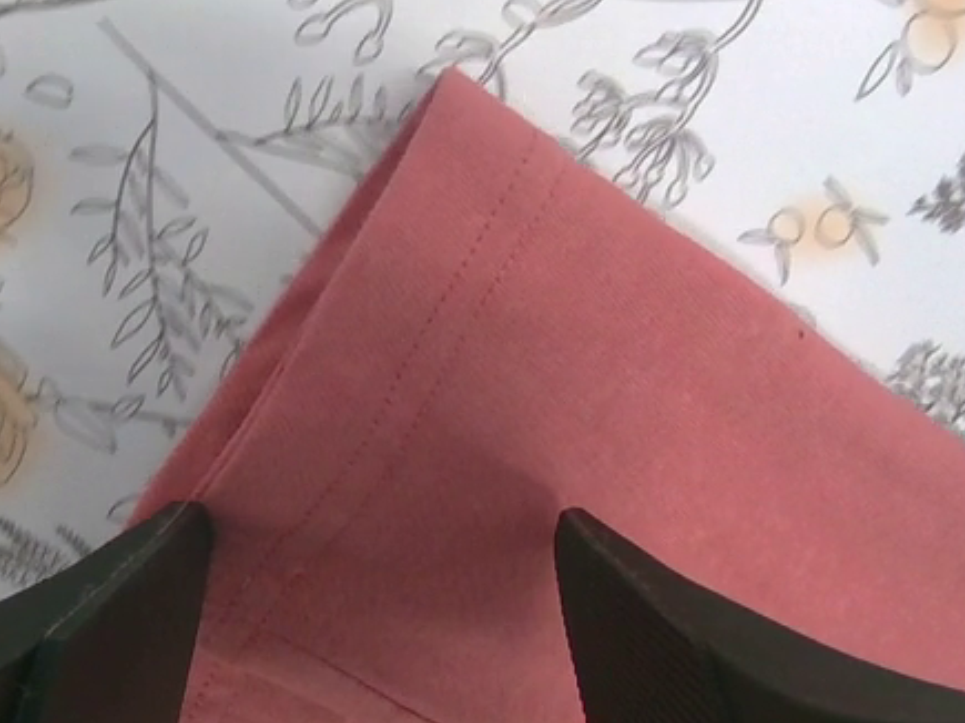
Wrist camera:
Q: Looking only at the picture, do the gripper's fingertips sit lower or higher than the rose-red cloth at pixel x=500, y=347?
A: lower
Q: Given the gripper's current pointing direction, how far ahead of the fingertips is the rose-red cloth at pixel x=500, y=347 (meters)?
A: 0.021 meters
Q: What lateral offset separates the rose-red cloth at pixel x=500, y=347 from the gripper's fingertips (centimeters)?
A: 2.1 centimeters to the right
